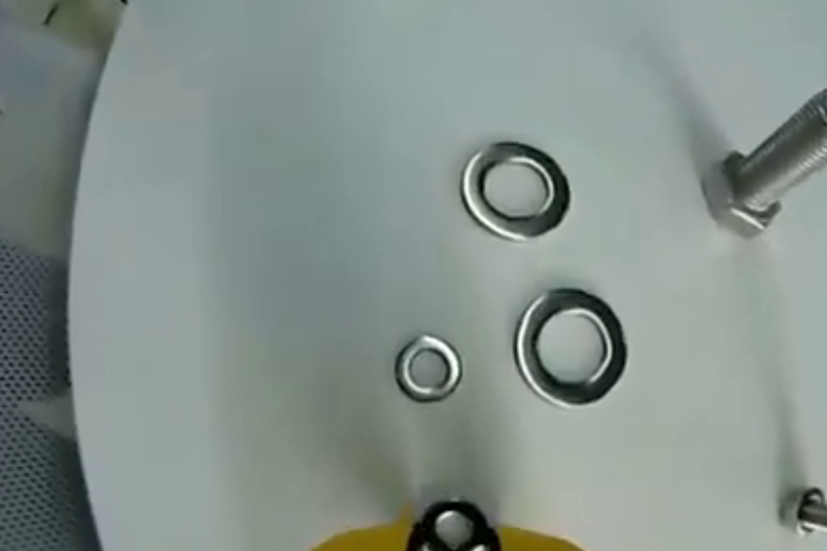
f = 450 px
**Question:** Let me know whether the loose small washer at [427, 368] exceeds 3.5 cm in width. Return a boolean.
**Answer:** False

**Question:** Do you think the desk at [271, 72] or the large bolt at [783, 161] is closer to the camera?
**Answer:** The large bolt.

